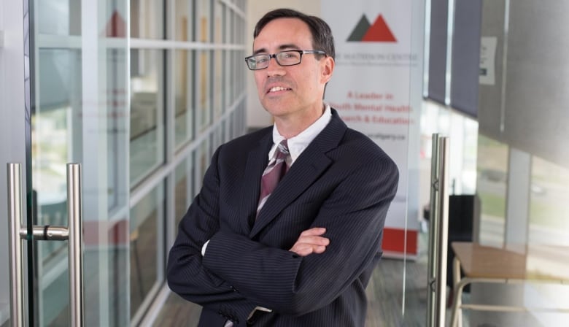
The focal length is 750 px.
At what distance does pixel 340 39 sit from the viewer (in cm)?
281

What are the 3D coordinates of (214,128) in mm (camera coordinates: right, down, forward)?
(-600, -295, 6438)

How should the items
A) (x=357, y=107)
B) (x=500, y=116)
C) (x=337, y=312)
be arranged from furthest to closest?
1. (x=357, y=107)
2. (x=500, y=116)
3. (x=337, y=312)

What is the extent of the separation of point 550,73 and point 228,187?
101 cm

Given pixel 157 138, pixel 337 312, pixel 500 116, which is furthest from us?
pixel 157 138

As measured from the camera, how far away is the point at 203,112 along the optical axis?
5922 millimetres

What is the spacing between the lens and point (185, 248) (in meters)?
1.71

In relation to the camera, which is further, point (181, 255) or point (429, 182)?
point (429, 182)

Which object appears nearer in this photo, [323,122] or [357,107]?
[323,122]

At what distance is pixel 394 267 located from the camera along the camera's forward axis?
259cm

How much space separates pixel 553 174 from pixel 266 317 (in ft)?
3.40

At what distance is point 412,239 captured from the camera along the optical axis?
2189 millimetres

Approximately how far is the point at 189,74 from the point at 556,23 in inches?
133

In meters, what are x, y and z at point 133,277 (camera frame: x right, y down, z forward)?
(-0.81, 0.62, 4.07)

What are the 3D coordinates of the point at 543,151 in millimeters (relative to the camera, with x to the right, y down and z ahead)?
(743, -35, 2168)

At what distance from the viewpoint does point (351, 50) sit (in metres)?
2.79

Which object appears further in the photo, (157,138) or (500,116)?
(157,138)

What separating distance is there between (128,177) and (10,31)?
54 centimetres

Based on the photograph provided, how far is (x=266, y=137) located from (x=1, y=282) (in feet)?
2.92

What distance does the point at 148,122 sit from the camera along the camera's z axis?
415 cm

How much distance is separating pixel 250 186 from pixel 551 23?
102 centimetres

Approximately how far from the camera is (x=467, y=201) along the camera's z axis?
225cm

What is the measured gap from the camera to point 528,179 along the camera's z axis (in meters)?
2.21
